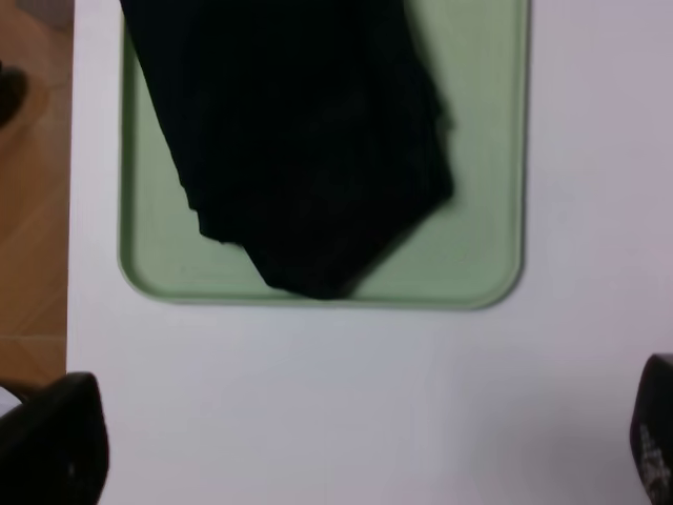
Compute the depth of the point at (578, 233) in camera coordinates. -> 41.3 cm.
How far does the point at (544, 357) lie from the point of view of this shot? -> 41.4 cm.
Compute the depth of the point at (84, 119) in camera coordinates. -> 45.5 cm.
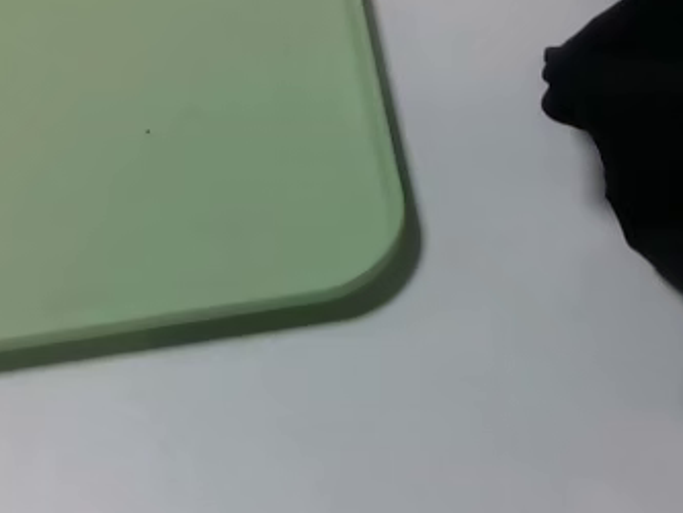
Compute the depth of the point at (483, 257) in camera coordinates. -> 41.8 cm.
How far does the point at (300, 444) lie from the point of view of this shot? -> 38.4 cm.
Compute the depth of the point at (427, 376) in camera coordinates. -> 39.5 cm.
